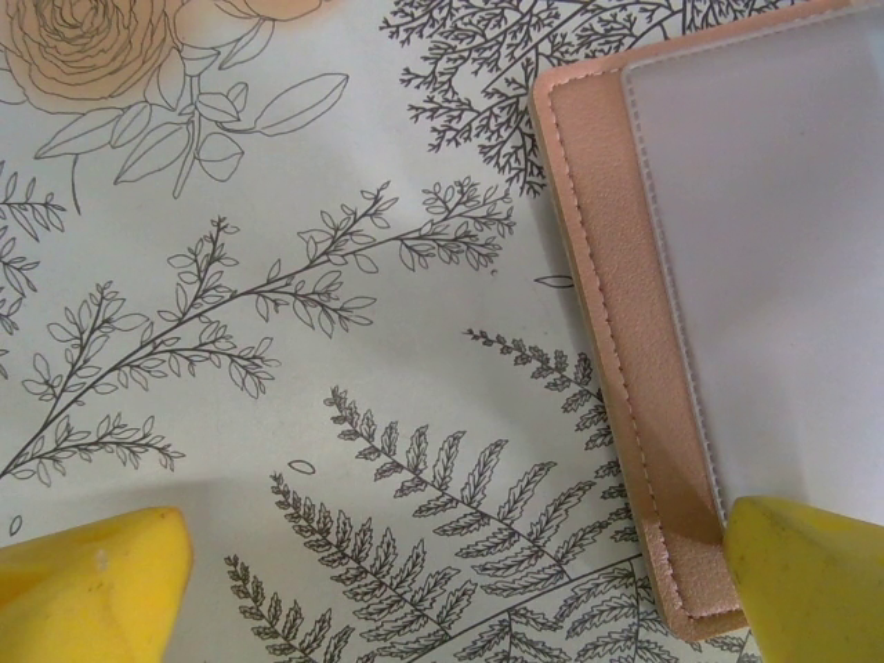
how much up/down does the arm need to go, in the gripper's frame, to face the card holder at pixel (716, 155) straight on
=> 58 mm up.
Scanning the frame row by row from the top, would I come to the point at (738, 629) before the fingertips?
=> Nope.
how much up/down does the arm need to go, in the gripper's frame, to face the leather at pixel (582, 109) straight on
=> 66 mm up.
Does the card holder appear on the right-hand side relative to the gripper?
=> Yep.
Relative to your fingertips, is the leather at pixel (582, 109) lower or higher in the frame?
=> Higher.
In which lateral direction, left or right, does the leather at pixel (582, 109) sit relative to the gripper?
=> Right.
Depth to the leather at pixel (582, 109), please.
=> 99 mm.
